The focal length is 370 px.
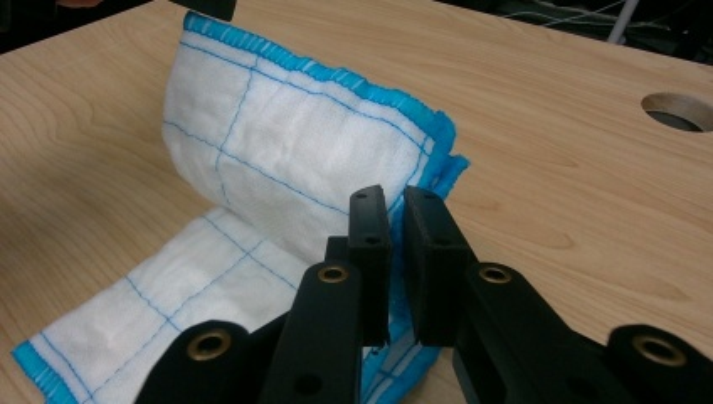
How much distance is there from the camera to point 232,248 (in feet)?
0.64

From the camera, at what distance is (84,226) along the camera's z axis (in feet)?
0.70

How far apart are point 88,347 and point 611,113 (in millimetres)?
351

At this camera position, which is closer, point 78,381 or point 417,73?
point 78,381

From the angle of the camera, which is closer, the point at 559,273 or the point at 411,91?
the point at 559,273

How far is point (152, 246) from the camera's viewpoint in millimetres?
203

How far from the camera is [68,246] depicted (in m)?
0.20

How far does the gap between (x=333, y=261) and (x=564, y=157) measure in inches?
8.65

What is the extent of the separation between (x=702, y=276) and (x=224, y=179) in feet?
0.74

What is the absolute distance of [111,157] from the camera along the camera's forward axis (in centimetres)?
25.5

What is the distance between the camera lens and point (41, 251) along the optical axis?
0.20m

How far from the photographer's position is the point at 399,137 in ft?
0.32

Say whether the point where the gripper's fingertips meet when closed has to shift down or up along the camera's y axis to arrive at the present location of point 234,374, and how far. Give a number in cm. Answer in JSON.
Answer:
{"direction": "down", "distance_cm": 1.8}

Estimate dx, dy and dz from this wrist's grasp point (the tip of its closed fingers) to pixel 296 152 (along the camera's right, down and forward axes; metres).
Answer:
(-0.027, -0.022, 0.001)

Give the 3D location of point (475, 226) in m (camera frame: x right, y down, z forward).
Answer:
(0.066, 0.014, 0.203)

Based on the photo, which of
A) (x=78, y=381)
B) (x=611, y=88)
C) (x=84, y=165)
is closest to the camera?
(x=78, y=381)

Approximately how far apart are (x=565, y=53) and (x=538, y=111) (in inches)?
4.07

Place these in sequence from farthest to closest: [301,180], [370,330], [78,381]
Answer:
[78,381] → [301,180] → [370,330]

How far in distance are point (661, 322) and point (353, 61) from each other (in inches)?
11.22

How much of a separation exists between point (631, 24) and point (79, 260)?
2139 mm

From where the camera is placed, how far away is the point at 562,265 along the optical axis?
185 millimetres

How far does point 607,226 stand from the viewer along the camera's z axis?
0.20m

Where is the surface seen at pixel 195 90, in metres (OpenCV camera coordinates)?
(-0.060, -0.042, 0.137)

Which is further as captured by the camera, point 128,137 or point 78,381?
point 128,137

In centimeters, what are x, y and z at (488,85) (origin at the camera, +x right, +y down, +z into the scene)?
(10.9, -9.6, 29.9)

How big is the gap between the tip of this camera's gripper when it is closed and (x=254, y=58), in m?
0.07

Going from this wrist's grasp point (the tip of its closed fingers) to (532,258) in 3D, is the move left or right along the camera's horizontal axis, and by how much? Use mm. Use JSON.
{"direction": "right", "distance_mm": 82}
